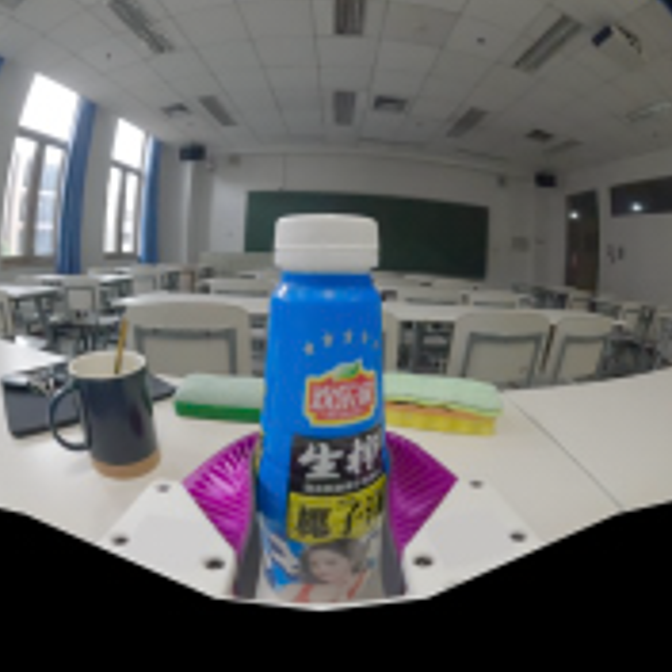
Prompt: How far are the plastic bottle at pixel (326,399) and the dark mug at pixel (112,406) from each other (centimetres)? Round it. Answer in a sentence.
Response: Measured in 3D, the distance from the plastic bottle at pixel (326,399) to the dark mug at pixel (112,406) is 22 centimetres.

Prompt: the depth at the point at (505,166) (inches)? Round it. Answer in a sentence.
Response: The distance from the camera to the point at (505,166) is 203 inches.

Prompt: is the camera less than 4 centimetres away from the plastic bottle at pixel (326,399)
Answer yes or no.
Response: No.

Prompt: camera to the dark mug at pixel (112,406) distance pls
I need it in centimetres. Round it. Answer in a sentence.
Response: From where the picture was taken, the dark mug at pixel (112,406) is about 22 centimetres away.

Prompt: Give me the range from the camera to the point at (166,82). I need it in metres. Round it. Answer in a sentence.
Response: The point at (166,82) lies at roughly 2.60 metres from the camera.

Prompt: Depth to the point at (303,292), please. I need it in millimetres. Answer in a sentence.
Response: In camera coordinates, the point at (303,292) has a depth of 98 millimetres.

